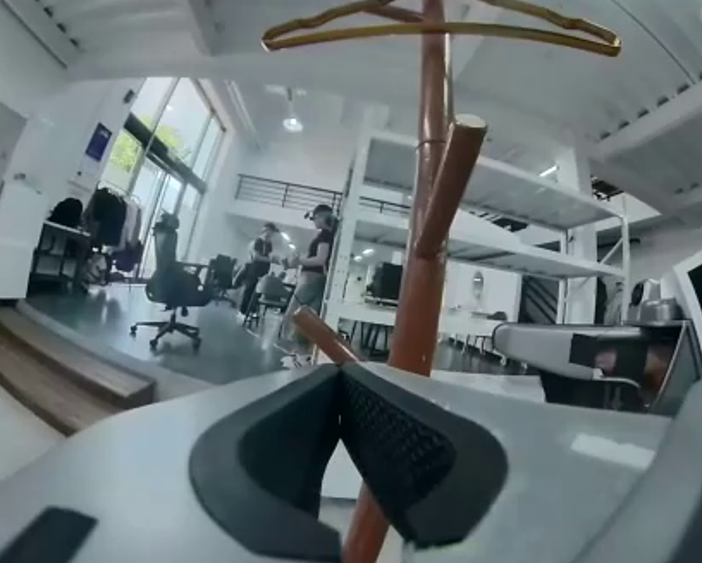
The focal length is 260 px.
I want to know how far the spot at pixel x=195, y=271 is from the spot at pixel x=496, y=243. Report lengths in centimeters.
246.3 centimeters
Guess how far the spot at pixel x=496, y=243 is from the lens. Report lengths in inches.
48.4 inches
